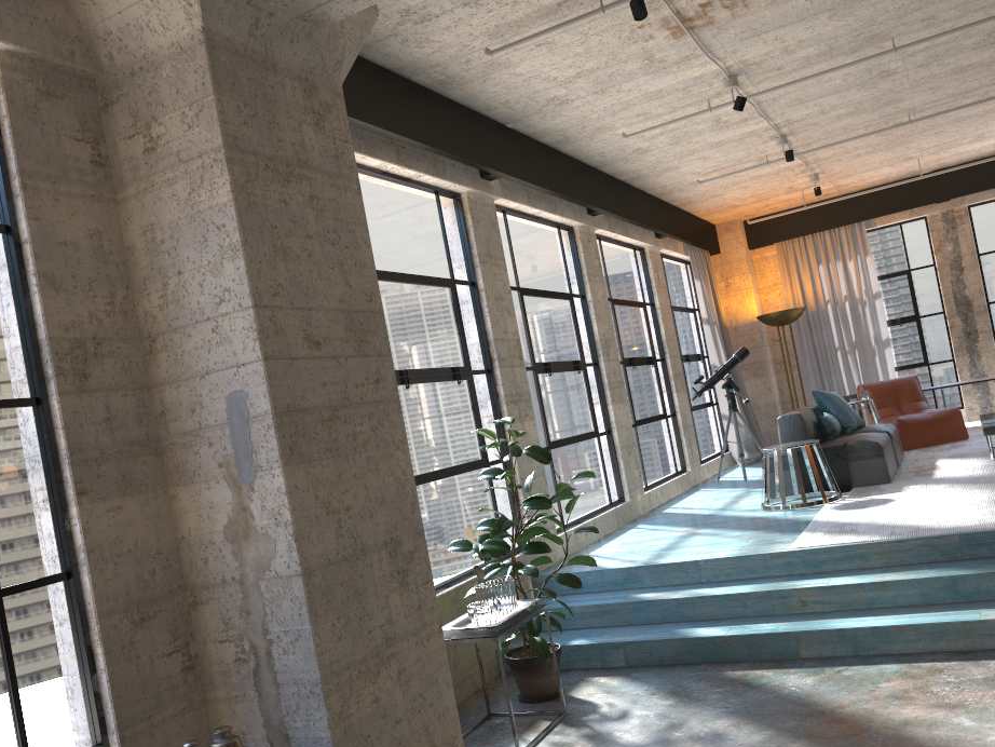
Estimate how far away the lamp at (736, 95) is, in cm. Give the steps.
Endpoints: (727, 76), (742, 111)
Physical size ~ 27.5 cm
Size in the image = sqrt((742 - 727)**2 + (111 - 76)**2) = 38 px
Focal length ~ 960 px
Distance from the camera = focal length * physical size / size in the image = 960 * 27.5 / 38 = 694.7 cm
